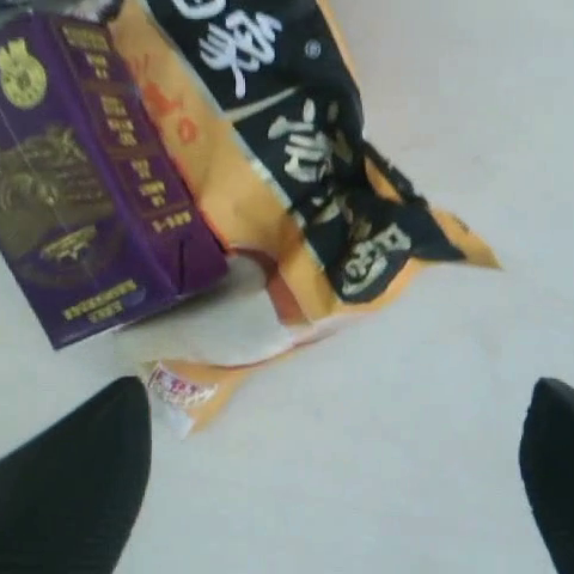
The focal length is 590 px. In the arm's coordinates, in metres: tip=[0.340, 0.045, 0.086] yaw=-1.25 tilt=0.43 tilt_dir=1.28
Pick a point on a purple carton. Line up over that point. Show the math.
Purple carton: at (95, 221)
Spot straight below the gripper: (428, 324)
Error right in the image ≈ -0.082 m
Error up in the image ≈ 0.037 m
Image right, in the arm's axes = (cos(yaw), sin(yaw)) = (cos(-1.25), sin(-1.25)) = (0.315, -0.949)
Image up, in the arm's axes = (-sin(yaw), cos(yaw)) = (0.949, 0.315)
Move = error right × image right + error up × image up = -0.082 × (0.315, -0.949) + 0.037 × (0.949, 0.315) = (0.009, 0.089) m
Goal = tip + move = (0.340, 0.045) + (0.009, 0.089) = (0.349, 0.134) m
Distance to move = √(0.009² + 0.089²) = 0.089 m
Lined up to begin with (within 0.02 m)? 0.089 ≥ 0.02, so no
